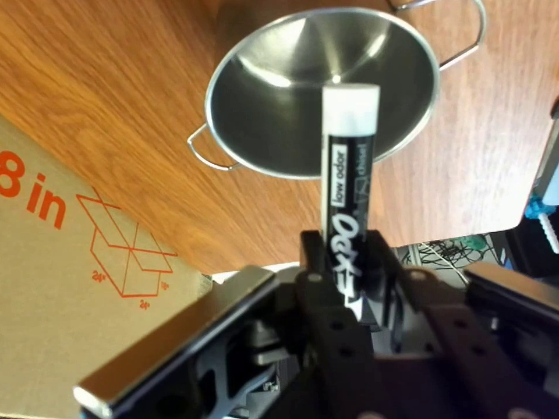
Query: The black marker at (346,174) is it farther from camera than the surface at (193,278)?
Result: No.
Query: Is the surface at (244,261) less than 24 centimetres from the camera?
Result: No.
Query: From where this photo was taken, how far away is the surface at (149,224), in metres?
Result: 0.402 metres.
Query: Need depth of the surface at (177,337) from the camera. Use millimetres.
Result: 98 millimetres.
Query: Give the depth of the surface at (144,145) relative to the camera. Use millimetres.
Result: 301 millimetres.
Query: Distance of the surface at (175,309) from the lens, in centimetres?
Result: 44.0 centimetres.
